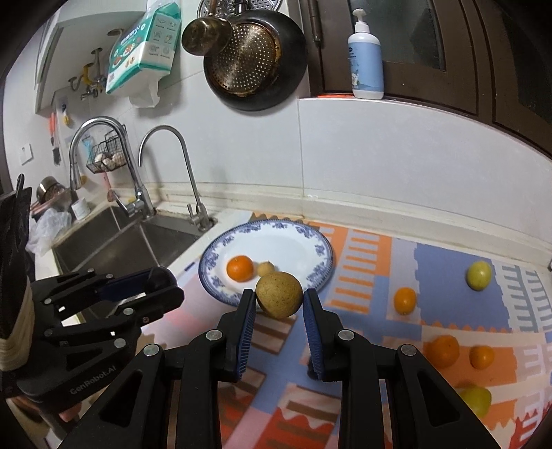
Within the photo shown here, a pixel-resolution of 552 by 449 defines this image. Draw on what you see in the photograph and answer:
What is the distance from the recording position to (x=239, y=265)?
29.8 centimetres

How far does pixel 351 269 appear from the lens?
0.313 meters

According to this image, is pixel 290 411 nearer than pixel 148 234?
Yes

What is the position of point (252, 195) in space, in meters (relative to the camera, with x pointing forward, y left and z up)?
(0.480, 0.061, 0.096)

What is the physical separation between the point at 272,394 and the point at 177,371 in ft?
0.525

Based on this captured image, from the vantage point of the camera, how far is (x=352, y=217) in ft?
1.329

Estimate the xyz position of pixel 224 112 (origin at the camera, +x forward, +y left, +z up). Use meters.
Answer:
(0.397, 0.121, 0.275)

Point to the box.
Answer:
[145, 45]

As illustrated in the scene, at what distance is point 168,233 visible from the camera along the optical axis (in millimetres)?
492

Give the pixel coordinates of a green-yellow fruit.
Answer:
(479, 275)

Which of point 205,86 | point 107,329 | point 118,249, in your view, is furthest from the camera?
point 118,249

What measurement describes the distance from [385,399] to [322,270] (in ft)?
0.646

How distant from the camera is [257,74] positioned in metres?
0.286

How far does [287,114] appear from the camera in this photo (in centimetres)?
35.2

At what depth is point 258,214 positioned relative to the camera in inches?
18.41

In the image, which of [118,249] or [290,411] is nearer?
[290,411]

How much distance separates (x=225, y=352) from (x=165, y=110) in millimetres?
621

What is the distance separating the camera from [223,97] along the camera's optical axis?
0.354m

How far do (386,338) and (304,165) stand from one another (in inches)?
13.22

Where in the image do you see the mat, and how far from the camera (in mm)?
[376,276], 292 mm

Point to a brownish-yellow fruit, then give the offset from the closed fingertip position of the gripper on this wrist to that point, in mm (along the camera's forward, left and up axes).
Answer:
[278, 294], offset (-20, 1, 7)
